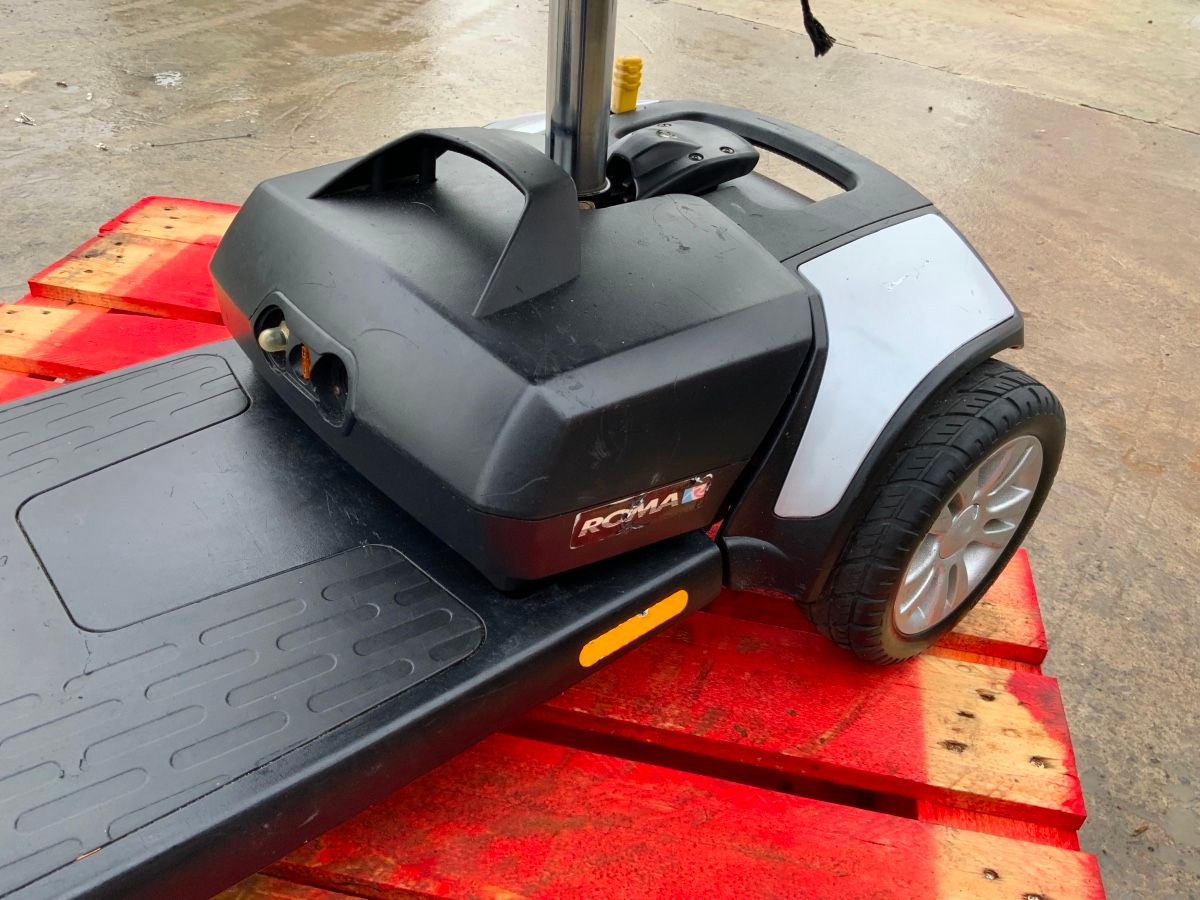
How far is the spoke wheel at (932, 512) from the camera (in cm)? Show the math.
Opposite edges: (1032, 377), (860, 658)
Real size ≈ 21.1 cm
Size in pixels = sqrt((1032 - 860)^2 + (658 - 377)^2) = 329 px
Focal length ≈ 1000 px
Distance = focal length * real size / size in pixels = 1000 * 21.1 / 329 = 64.1 cm
